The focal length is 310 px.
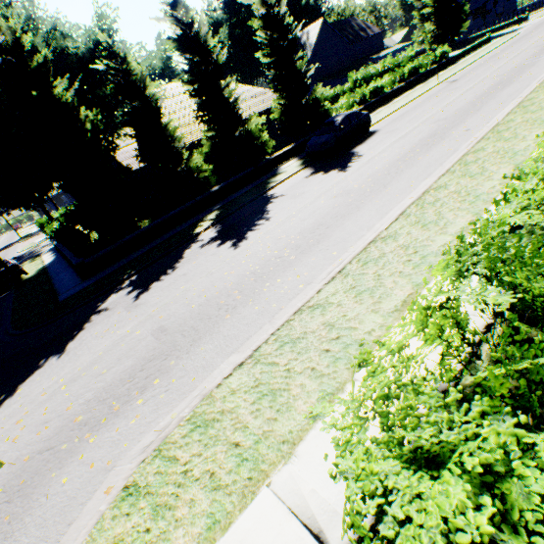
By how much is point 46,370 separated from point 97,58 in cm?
1790

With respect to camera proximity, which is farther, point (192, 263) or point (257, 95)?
point (257, 95)

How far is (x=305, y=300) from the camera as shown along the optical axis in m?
6.49

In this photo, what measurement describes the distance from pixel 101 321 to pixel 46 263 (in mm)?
17309

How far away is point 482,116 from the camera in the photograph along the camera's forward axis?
13.0 meters

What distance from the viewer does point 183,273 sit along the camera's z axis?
10.8 metres

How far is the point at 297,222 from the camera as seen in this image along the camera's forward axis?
1072 cm

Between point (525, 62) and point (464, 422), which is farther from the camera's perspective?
point (525, 62)

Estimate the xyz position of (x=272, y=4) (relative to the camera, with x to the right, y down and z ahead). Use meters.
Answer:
(0.09, -17.59, 20.30)

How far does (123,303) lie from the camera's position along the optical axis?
1071 centimetres

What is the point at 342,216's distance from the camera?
9.73 m

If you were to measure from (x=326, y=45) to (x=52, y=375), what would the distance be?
5601 cm

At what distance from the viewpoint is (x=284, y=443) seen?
4.02 metres

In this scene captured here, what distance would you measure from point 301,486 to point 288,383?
4.81 ft

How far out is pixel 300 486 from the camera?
3518mm

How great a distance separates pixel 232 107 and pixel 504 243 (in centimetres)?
1858

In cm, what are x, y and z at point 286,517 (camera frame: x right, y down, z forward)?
(16, 256, 333)

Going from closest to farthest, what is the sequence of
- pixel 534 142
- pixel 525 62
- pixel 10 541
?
pixel 10 541
pixel 534 142
pixel 525 62

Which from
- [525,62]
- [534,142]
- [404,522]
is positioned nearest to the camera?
[404,522]

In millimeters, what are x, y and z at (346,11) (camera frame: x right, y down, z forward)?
(14088, -49123, 57826)

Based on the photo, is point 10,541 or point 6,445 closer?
point 10,541

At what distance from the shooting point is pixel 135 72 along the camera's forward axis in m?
15.5

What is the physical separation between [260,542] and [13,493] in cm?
466
